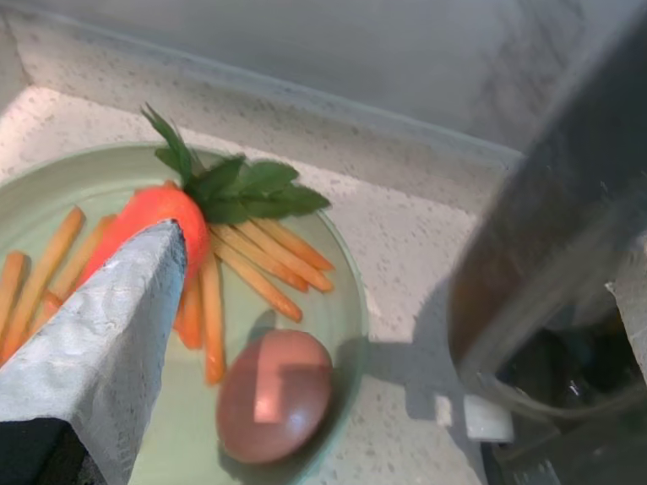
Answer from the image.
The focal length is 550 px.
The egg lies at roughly 22.5 cm from the camera.
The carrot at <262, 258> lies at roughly 28.9 cm from the camera.
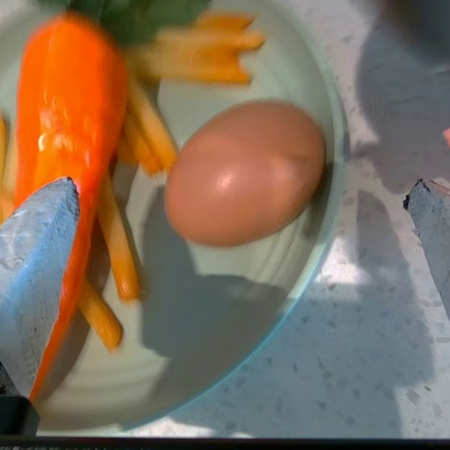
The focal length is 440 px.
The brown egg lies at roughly 14.2 cm from the camera.
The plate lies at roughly 16.6 cm from the camera.
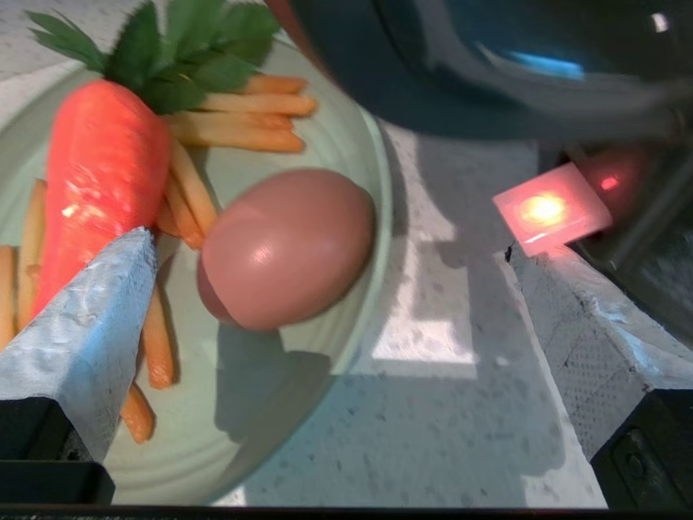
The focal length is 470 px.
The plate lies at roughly 16.2 cm from the camera.
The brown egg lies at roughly 13.9 cm from the camera.
